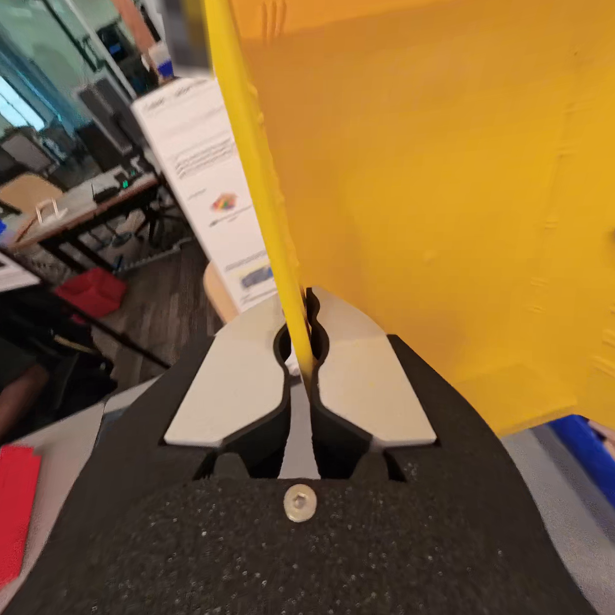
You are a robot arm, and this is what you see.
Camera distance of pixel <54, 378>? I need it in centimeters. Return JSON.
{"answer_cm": 100.3}
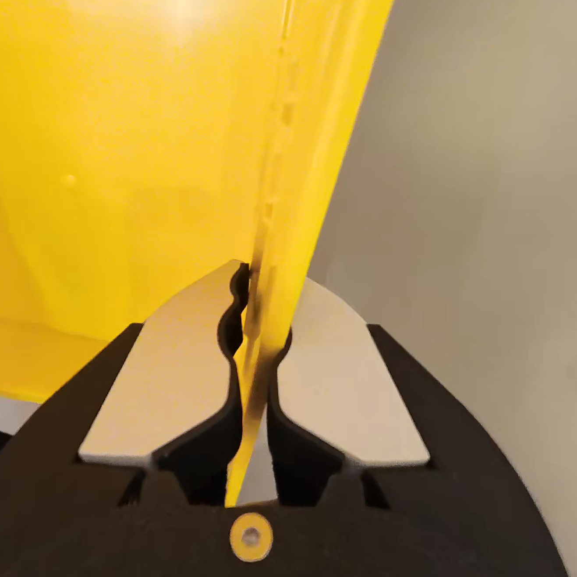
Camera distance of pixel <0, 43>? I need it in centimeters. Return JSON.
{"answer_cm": 12.7}
